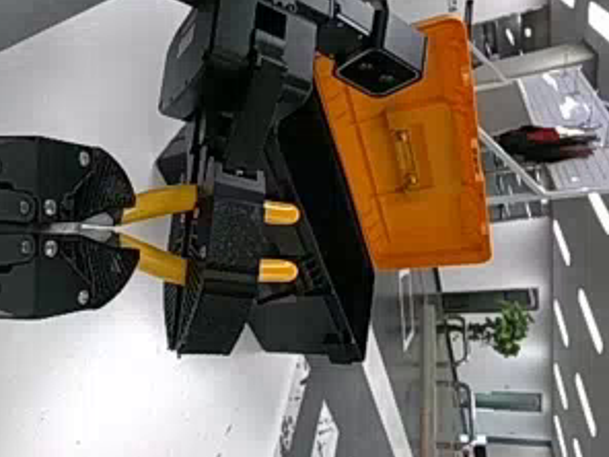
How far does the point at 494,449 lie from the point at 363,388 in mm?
9156

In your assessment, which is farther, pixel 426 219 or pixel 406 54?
pixel 426 219

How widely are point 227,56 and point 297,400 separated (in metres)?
2.587

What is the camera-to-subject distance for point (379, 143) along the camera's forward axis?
635mm

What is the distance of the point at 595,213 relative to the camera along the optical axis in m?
6.795

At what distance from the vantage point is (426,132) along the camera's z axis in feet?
1.974

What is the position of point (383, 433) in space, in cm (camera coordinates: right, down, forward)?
(77.4, 202.7, 447.2)

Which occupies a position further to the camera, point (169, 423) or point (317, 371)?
point (317, 371)

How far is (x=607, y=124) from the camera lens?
4.034ft

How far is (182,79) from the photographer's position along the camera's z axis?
0.849 feet

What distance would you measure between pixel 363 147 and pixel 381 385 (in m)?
4.419

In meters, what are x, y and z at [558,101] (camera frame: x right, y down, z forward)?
(0.797, -0.399, 1.443)

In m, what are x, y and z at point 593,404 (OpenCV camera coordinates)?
(4.898, 2.996, 7.868)

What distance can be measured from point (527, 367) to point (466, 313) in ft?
5.866

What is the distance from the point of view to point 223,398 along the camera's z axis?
1.780 ft

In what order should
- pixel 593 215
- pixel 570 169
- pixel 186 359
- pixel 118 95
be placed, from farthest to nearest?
pixel 593 215 > pixel 570 169 > pixel 186 359 > pixel 118 95

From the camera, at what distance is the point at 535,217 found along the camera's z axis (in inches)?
377.23

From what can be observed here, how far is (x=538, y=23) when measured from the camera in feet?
19.313

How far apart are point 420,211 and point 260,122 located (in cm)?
48.6

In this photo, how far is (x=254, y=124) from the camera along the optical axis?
25.1 centimetres

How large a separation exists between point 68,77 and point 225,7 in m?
0.211

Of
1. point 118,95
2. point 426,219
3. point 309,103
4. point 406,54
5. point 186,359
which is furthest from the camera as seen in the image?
point 426,219

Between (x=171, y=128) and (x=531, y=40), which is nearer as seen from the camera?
(x=171, y=128)
